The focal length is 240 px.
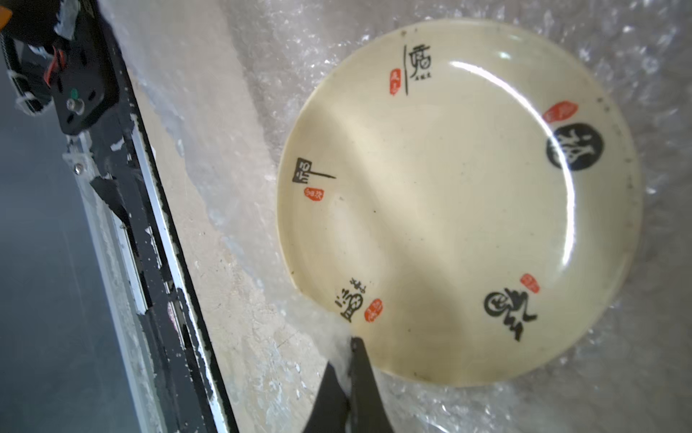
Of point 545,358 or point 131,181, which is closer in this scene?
point 545,358

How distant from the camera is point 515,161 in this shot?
0.362 feet

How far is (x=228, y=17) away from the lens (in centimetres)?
17.3

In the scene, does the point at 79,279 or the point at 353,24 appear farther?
the point at 79,279

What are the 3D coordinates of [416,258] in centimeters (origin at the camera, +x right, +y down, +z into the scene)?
(3.8, 2.1, 12.7)

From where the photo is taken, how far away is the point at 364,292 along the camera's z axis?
0.135m

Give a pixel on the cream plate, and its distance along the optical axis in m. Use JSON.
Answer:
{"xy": [449, 206], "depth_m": 0.121}

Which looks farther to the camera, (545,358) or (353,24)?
(353,24)

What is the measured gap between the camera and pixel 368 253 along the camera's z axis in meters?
0.135

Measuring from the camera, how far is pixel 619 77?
0.102m

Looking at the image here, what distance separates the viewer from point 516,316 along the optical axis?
0.112 meters

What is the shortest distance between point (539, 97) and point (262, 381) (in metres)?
0.215

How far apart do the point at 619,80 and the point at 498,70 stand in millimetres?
47

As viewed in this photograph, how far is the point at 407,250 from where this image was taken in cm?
12.8

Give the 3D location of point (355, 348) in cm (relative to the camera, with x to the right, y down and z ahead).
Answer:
(0.4, 4.4, 8.6)

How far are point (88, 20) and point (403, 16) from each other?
28.1 cm

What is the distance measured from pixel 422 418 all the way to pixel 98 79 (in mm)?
339

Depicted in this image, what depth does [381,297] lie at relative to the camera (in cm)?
13.3
